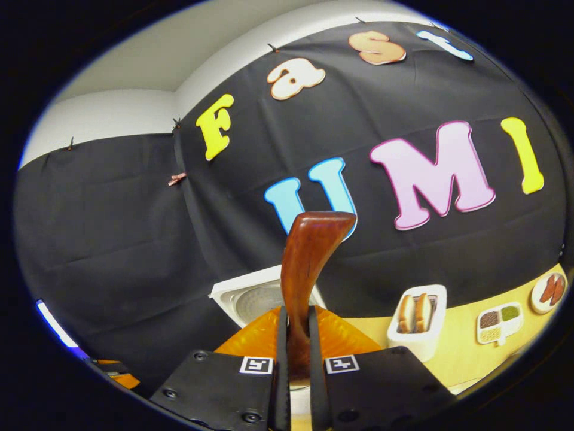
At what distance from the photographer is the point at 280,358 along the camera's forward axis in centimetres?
6.6

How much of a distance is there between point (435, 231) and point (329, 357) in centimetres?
60.0

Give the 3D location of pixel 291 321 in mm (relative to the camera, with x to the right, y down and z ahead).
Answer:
(2, 78, 108)

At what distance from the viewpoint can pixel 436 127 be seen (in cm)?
38.7

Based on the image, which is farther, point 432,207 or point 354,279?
point 354,279

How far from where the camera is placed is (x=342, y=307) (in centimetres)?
67.5

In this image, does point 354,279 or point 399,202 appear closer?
point 399,202

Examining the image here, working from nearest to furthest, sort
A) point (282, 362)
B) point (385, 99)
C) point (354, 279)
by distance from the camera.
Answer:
point (282, 362) → point (385, 99) → point (354, 279)

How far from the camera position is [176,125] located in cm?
92.9

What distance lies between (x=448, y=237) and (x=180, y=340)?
1322 millimetres

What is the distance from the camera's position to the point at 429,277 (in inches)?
19.53

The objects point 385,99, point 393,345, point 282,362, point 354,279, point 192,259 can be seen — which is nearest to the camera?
point 282,362

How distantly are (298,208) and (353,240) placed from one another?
0.235 metres

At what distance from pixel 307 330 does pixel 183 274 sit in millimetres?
1033

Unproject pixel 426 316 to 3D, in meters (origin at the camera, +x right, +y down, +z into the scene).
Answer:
(0.282, 0.234, 0.263)

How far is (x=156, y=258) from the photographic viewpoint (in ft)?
2.753

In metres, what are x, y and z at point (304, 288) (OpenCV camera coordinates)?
(0.009, 0.047, 0.102)

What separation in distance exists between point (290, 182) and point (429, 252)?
560 millimetres

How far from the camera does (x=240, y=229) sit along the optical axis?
785 mm

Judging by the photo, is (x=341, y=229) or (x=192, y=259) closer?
(x=341, y=229)

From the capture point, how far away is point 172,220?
92.2 centimetres

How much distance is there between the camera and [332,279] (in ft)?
2.234

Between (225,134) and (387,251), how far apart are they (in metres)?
0.852
